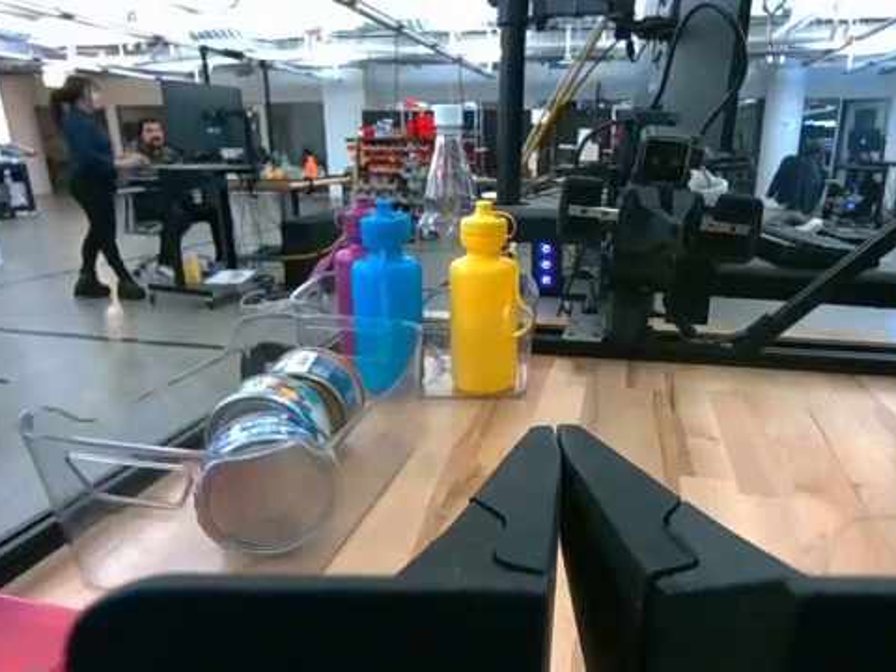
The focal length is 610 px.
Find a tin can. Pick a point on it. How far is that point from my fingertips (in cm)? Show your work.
Where the fingertips would meet: pixel (557, 447), depth ≈ 11.0 cm
Tin can: pixel (266, 486), depth ≈ 36.5 cm
Ahead = object depth - fingertip depth = 36.5 - 11.0 = 25.5 cm
Right of the fingertips ≈ -15.3 cm
Down from the fingertips ≈ 6.9 cm
Total distance = √(ahead² + right² + down²) = √(25.5² + (-15.3)² + 6.9²) = 30.5 cm
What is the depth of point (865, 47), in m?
4.471
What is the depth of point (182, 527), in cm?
41.2
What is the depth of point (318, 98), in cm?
511.8
